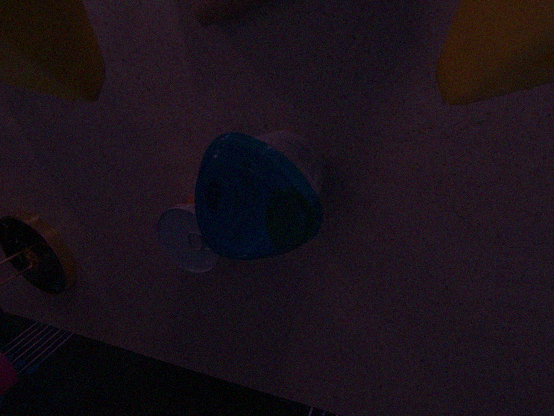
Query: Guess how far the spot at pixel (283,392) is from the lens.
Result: About 0.494 m.
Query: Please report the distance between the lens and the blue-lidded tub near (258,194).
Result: Approximately 0.231 m.
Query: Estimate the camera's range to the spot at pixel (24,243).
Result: I'd say 0.556 m.
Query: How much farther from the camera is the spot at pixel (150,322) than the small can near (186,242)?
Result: by 0.204 m
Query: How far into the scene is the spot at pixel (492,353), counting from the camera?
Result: Looks like 0.336 m.
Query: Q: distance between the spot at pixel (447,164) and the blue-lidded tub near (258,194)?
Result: Looks like 0.161 m.
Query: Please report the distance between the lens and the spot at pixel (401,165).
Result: I'd say 0.290 m.
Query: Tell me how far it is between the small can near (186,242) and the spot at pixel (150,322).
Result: ~0.279 m
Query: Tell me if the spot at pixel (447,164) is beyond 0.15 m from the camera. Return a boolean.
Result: true
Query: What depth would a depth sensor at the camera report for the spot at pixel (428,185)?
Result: Roughly 0.288 m.
